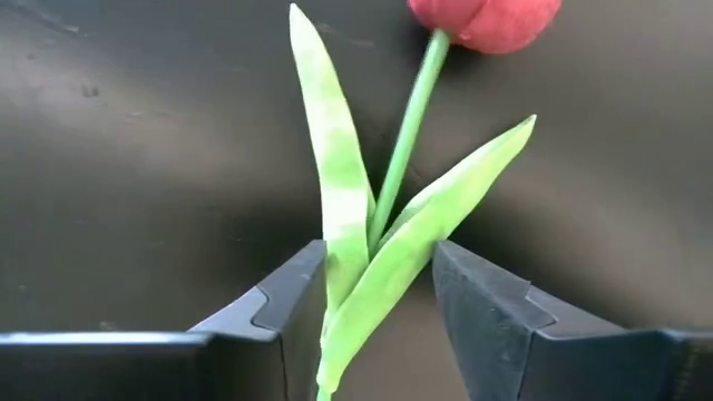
<question>Please tell me whether pixel column 521, row 338 or pixel column 704, row 100 is farther from the camera.</question>
<answer>Checking pixel column 521, row 338 against pixel column 704, row 100, the farther from the camera turns out to be pixel column 704, row 100.</answer>
<question>Distance from pixel column 521, row 338 to pixel column 203, row 59?</question>
<answer>The distance separating pixel column 203, row 59 and pixel column 521, row 338 is roughly 0.115 m.</answer>
<question>Measure how far pixel column 338, row 370 and the leaves located at column 333, row 191 are from each other.</question>
<answer>The direct distance between pixel column 338, row 370 and the leaves located at column 333, row 191 works out to 0.052 m.</answer>
<question>how far away is the leaves located at column 333, row 191 from the camera in this shot</question>
<answer>Measured from the camera, the leaves located at column 333, row 191 is 0.099 m away.</answer>
